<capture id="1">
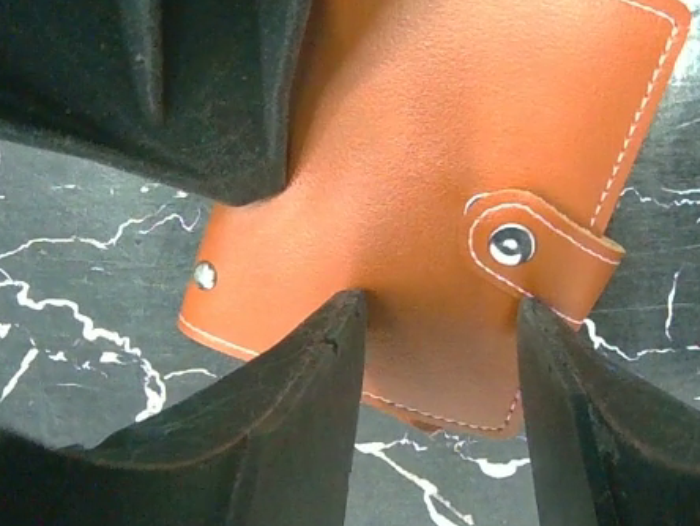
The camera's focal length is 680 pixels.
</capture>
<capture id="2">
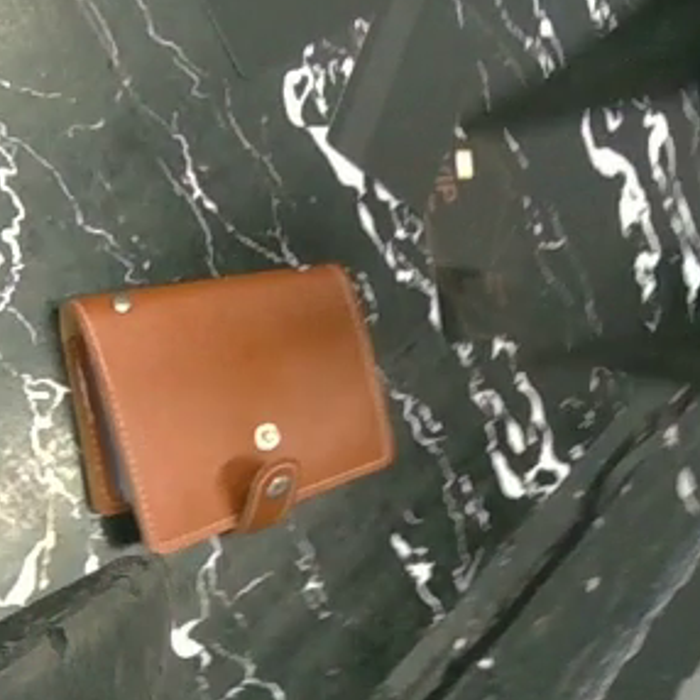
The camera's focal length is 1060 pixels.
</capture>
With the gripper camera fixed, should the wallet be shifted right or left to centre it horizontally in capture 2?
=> right
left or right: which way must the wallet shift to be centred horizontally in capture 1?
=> left
